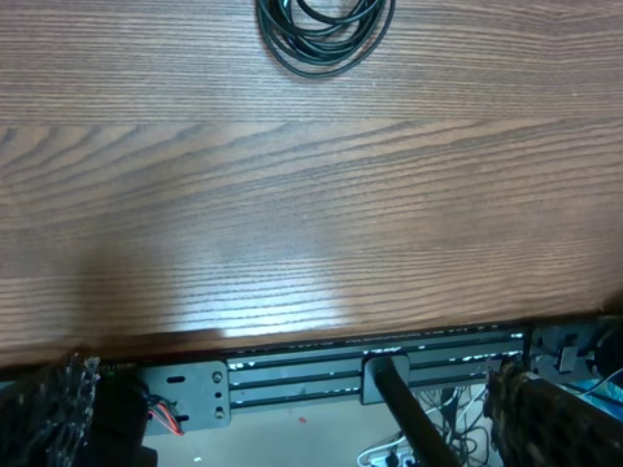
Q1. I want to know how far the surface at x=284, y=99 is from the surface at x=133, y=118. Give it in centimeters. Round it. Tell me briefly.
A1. Estimated: 12cm.

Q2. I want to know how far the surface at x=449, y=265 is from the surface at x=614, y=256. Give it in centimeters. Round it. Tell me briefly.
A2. Estimated: 19cm.

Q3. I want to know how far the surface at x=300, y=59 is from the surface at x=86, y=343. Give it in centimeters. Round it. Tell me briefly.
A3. Estimated: 31cm.

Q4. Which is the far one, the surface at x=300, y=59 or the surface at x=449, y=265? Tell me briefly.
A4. The surface at x=449, y=265.

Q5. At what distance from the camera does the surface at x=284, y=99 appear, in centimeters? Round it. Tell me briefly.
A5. Roughly 35cm.

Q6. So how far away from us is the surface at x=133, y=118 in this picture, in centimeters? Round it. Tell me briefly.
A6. 33cm.

